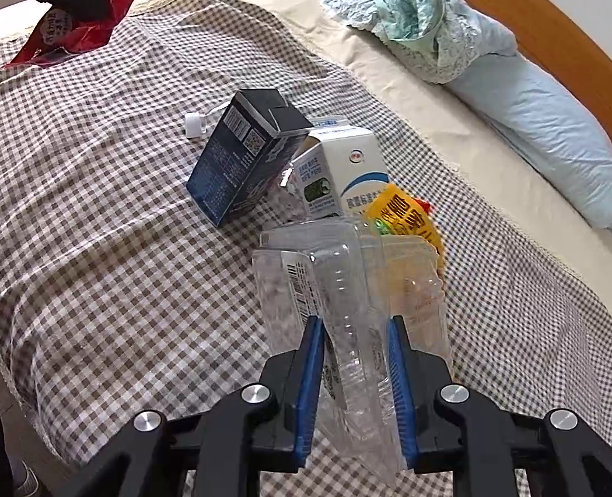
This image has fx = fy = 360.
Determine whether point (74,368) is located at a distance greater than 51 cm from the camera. no
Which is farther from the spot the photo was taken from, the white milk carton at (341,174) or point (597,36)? point (597,36)
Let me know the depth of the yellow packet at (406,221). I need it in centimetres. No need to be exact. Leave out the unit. 32
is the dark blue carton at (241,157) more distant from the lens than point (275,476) yes
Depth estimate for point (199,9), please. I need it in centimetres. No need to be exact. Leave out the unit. 60
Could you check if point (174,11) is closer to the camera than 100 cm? yes
